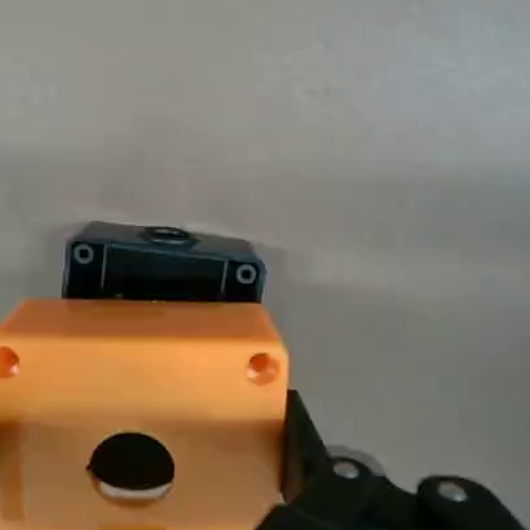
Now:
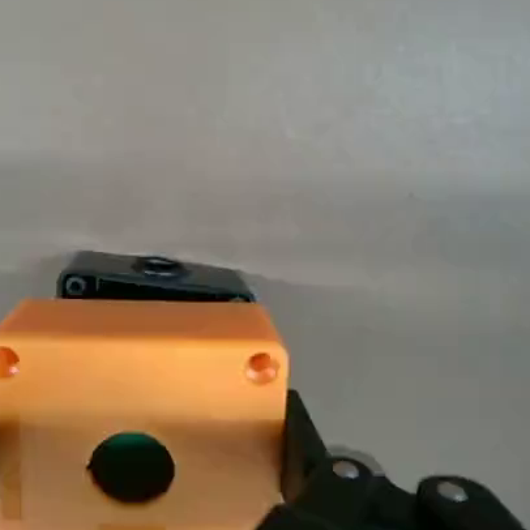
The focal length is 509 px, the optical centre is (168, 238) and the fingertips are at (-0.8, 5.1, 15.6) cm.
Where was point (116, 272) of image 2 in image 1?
[125, 240]
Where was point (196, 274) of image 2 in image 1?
[205, 243]
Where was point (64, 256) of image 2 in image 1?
[72, 226]
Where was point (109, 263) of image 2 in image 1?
[117, 232]
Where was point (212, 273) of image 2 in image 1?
[221, 242]
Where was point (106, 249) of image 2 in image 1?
[114, 220]
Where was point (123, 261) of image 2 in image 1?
[131, 231]
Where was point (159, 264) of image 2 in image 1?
[168, 233]
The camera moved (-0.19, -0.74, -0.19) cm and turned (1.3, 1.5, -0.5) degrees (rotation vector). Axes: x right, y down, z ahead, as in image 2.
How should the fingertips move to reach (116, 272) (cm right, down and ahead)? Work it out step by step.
Match in image 1: (125, 240)
Lens distortion: small
Corrected for the turn = (125, 240) rotated by (-1.3, -1.5, 0.5) degrees = (111, 251)
Disparity in y = 251 - 272 = -21 px
Pixels from centre = 251 - 238 = 13 px
Depth = (focal length × move down - pixels from centre × move ahead) / disparity = (509 × (-0.74) - 13 × (-0.19)) / (-21) = (-376.66 - (-2.47)) / (-21) = -374.19 / (-21) = 17.8 cm
Right of the camera = (x - centre x) × depth / focal length = (116 - 168) × 17.8 / 509 = -1.8 cm
Down from the camera = (y - centre y) × depth / focal length = (272 - 238) × 17.8 / 509 = 1.2 cm
Offset = (right, down, depth) - fingertips = (-1.8, 1.2, 17.8) - (-0.8, 5.1, 15.6) = (-1.0, -3.9, 2.2) cm
Between the fingers? no
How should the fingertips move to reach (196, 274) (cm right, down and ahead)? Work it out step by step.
Match in image 1: (205, 243)
Lens distortion: small
Corrected for the turn = (205, 243) rotated by (-1.3, -1.5, 0.5) degrees = (192, 255)
Disparity in y = 255 - 274 = -19 px
Pixels from centre = 255 - 238 = 17 px
Depth = (focal length × move down - pixels from centre × move ahead) / disparity = (509 × (-0.74) - 17 × (-0.19)) / (-19) = (-376.66 - (-3.23)) / (-19) = -373.43 / (-19) = 19.7 cm
Right of the camera = (x - centre x) × depth / focal length = (196 - 168) × 19.7 / 509 = 1.1 cm
Down from the camera = (y - centre y) × depth / focal length = (274 - 238) × 19.7 / 509 = 1.4 cm
Offset = (right, down, depth) - fingertips = (1.1, 1.4, 19.7) - (-0.8, 5.1, 15.6) = (1.9, -3.7, 4.1) cm
Between the fingers? no
